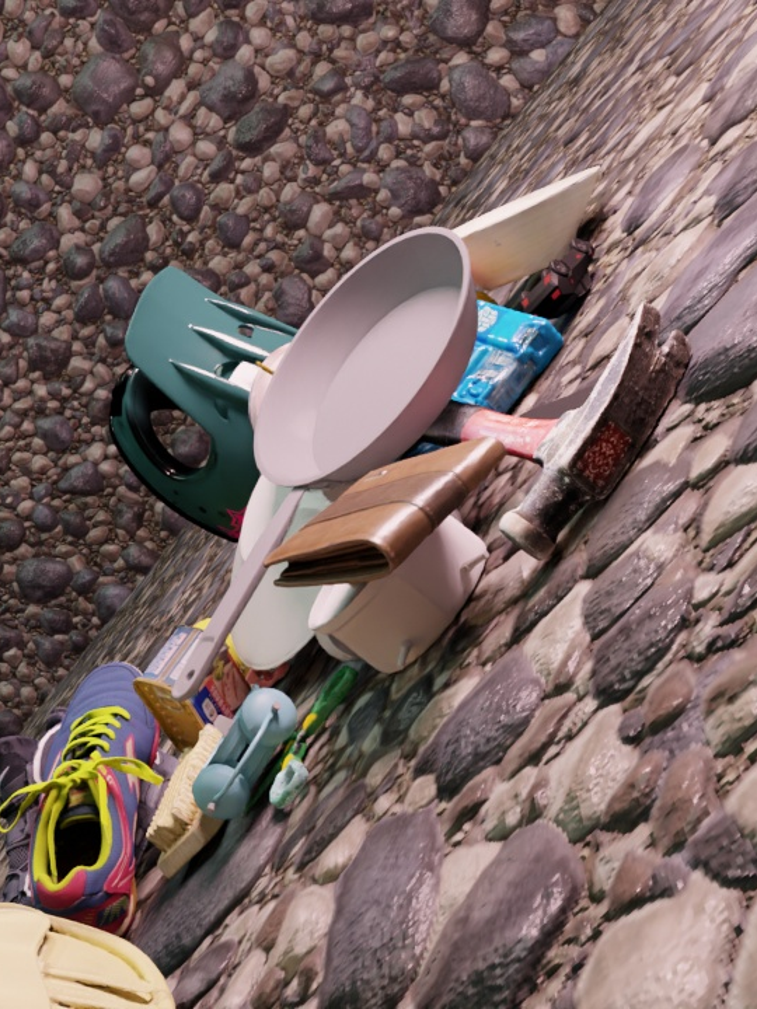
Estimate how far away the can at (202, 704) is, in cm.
94.5
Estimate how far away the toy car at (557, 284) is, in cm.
97.1
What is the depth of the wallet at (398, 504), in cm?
69.1
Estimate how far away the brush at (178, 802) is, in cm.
87.2
